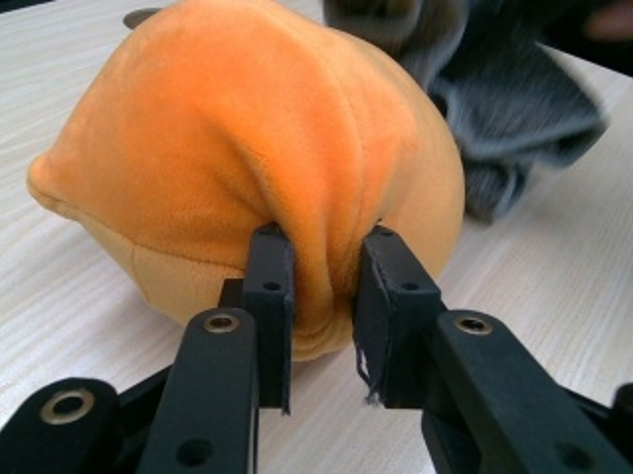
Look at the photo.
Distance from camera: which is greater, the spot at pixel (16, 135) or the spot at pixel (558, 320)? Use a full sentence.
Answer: Ranking the spot at pixel (16, 135) and the spot at pixel (558, 320) by depth, the farther comes out as the spot at pixel (16, 135).
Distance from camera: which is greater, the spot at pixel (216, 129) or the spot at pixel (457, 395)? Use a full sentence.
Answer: Ranking the spot at pixel (216, 129) and the spot at pixel (457, 395) by depth, the farther comes out as the spot at pixel (216, 129).
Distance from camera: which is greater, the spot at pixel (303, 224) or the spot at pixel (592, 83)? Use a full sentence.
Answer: Ranking the spot at pixel (303, 224) and the spot at pixel (592, 83) by depth, the farther comes out as the spot at pixel (592, 83).
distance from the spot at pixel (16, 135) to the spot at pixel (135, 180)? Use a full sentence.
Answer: Going straight from the spot at pixel (16, 135) to the spot at pixel (135, 180) covers 7.6 inches.
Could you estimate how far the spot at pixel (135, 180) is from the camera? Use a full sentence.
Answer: The spot at pixel (135, 180) appears at a camera distance of 4.1 inches.
